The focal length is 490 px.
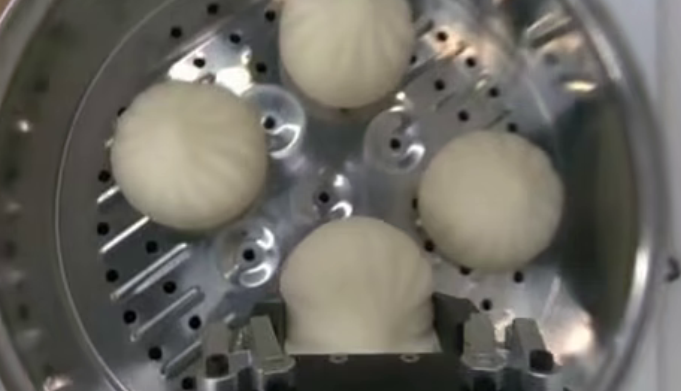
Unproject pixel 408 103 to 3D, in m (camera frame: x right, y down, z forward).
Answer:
(0.038, -0.052, 0.279)

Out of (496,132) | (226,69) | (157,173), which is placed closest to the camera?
(157,173)

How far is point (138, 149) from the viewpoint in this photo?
22.1 centimetres

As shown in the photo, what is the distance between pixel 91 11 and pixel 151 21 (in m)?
0.043

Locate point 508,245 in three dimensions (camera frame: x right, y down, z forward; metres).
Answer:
(0.079, 0.023, 0.230)

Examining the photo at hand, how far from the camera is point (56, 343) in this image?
0.213 meters

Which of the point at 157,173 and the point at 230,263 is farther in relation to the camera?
the point at 230,263

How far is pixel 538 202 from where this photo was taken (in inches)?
9.10

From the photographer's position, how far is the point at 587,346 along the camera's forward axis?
22.0cm

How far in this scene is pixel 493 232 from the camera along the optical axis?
22.9cm

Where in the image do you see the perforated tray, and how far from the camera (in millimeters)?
(157,293), 257 millimeters

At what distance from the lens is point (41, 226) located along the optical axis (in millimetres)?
237

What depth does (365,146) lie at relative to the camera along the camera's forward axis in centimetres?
27.4

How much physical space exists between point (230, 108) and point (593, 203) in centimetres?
18.2

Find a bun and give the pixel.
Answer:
(357, 284)

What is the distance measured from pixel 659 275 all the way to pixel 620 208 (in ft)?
0.112

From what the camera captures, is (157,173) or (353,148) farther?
(353,148)

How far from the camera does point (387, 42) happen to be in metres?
0.241

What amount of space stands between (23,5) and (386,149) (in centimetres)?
18.0
